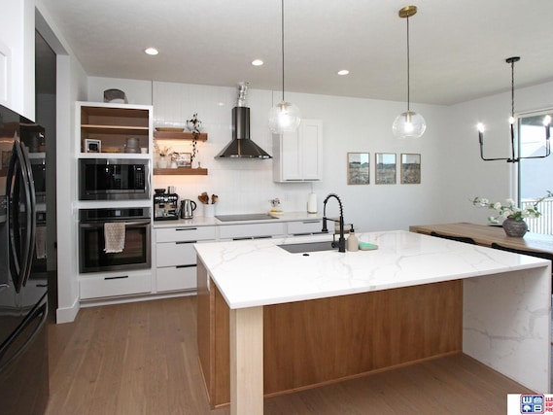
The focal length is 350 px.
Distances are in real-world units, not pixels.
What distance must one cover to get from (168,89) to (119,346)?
3080 mm

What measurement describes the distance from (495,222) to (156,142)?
13.4 feet

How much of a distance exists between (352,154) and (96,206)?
12.0 feet

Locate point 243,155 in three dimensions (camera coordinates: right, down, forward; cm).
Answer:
(-41, -63, 427)

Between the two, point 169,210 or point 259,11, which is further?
point 169,210

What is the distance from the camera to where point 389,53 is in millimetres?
3551

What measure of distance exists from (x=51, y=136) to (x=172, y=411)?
3.50 metres

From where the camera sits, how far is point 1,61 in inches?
71.8

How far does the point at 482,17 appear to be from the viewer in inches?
110

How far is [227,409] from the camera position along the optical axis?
80.6 inches

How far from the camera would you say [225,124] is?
4718 mm

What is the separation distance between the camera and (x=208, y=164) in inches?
184

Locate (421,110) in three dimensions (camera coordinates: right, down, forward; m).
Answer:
(2.43, -1.63, 5.87)

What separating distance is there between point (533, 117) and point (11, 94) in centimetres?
596

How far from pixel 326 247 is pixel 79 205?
2.66 meters

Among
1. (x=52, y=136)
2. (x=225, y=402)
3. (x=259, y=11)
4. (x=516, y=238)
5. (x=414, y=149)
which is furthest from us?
(x=414, y=149)

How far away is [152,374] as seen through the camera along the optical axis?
7.95 ft

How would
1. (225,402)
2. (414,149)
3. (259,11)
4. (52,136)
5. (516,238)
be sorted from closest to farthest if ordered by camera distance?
(225,402)
(259,11)
(516,238)
(52,136)
(414,149)

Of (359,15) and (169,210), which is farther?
(169,210)

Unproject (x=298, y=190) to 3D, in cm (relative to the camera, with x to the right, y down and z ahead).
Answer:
(33, -25, 517)

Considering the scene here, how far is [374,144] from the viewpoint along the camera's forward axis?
18.4ft

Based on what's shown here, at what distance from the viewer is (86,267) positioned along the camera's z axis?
366cm
